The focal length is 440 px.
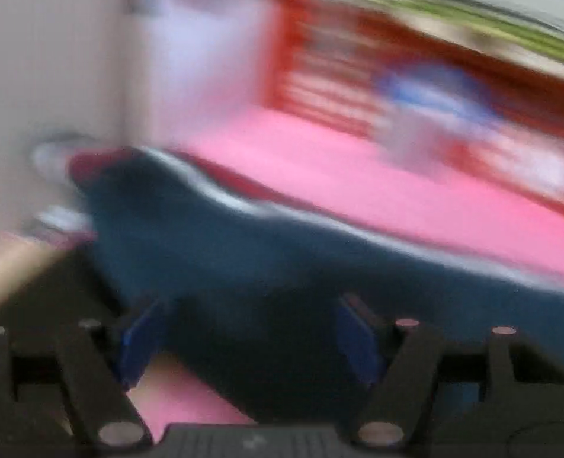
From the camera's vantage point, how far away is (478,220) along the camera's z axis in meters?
0.33

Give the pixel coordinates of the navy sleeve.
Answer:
(254, 252)

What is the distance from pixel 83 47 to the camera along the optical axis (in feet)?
0.79

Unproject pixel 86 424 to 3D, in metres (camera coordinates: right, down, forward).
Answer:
(-0.031, 0.033, 0.063)

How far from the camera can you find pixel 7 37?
0.616ft

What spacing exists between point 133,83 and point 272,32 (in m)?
0.17

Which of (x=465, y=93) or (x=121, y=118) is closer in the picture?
(x=121, y=118)

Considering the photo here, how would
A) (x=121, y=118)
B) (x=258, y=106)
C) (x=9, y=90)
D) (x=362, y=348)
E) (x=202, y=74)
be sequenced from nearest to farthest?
1. (x=362, y=348)
2. (x=9, y=90)
3. (x=121, y=118)
4. (x=202, y=74)
5. (x=258, y=106)

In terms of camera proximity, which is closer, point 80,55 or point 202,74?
point 80,55

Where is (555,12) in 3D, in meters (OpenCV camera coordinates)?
(0.204, -0.151, 0.248)

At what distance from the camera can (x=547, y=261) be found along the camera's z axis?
0.30 metres

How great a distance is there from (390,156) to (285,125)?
109mm

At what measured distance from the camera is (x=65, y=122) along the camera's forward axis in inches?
9.87

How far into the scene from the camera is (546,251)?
30.7 cm

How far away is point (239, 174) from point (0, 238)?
7.28 inches

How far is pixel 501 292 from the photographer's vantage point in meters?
0.25

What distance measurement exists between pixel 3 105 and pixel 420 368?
0.24 metres

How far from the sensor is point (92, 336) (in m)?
0.10
